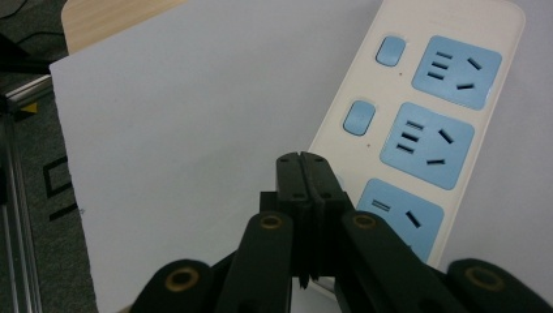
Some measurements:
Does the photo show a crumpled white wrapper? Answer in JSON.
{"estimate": false}

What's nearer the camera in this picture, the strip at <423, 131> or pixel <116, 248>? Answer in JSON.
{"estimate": "strip at <423, 131>"}

